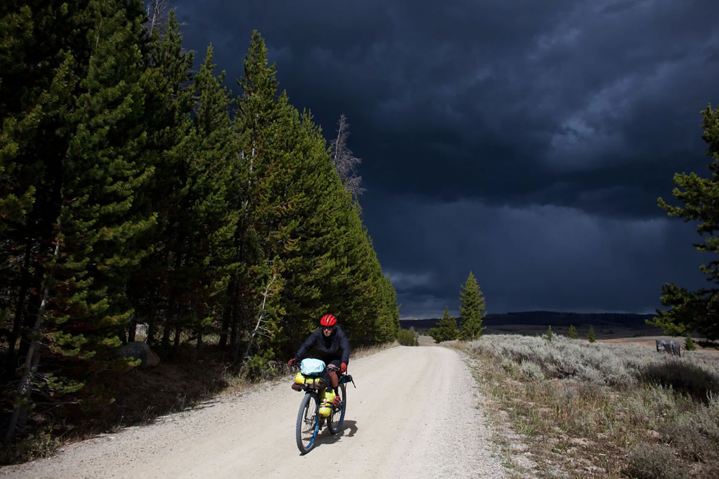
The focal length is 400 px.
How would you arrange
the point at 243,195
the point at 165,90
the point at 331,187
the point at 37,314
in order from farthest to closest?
the point at 331,187
the point at 243,195
the point at 165,90
the point at 37,314

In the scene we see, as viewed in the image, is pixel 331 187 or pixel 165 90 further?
pixel 331 187

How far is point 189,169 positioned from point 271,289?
5.89 metres

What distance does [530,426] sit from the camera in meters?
8.46

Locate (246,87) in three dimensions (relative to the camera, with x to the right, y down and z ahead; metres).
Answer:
(-5.02, -6.74, 17.57)

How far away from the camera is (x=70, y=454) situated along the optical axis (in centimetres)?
636

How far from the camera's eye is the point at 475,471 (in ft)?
19.3

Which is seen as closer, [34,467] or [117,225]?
[34,467]

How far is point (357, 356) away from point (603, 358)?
1495 centimetres

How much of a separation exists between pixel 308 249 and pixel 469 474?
1378cm

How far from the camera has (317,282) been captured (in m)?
19.6

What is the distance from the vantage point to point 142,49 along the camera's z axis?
10691mm

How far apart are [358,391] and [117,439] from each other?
684 cm

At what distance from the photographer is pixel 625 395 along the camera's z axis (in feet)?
37.8

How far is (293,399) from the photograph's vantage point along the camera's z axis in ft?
37.1

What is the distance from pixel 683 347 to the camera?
175ft

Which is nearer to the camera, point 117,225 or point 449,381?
point 117,225

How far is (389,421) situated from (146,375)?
746cm

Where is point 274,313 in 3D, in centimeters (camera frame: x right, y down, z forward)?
(-322, 280, 1498)

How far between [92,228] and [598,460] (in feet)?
31.6

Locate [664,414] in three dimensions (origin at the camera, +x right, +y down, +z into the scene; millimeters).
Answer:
(7004, 4021, 9094)

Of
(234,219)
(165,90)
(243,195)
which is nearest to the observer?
(165,90)

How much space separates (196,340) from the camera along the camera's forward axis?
2274cm
